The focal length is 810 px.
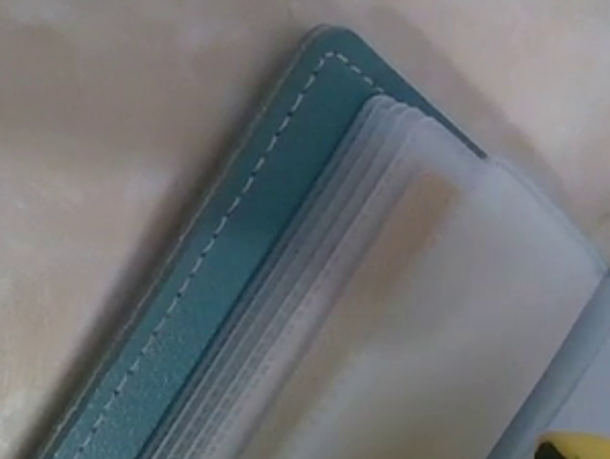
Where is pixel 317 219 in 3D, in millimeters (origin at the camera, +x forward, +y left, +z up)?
(112, -1, 2)

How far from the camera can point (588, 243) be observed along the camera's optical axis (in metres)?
0.162

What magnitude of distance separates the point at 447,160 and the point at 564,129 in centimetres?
3.5

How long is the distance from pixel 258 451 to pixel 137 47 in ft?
0.208

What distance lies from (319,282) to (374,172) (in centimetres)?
1.7

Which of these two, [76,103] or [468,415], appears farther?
[468,415]

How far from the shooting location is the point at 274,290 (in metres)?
0.113

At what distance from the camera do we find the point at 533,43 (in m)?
0.133

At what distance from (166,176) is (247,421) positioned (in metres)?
0.040

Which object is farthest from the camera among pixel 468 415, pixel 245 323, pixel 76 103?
pixel 468 415

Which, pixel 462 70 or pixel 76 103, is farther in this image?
pixel 462 70

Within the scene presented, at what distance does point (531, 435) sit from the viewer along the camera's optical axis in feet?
0.553

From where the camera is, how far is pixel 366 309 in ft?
0.401

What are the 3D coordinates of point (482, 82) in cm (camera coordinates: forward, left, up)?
(12.9, -2.7, 2.3)

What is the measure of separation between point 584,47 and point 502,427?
7.1 centimetres

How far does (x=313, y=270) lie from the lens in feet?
0.376

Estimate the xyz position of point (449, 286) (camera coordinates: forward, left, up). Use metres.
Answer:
(0.132, -0.022, -0.009)

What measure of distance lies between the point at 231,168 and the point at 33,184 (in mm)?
27

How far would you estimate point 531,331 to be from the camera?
152 mm

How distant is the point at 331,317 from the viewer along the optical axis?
0.119 meters

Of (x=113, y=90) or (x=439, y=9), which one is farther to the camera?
(x=439, y=9)

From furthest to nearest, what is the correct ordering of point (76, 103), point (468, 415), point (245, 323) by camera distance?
point (468, 415) > point (245, 323) > point (76, 103)

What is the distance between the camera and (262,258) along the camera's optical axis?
111 millimetres
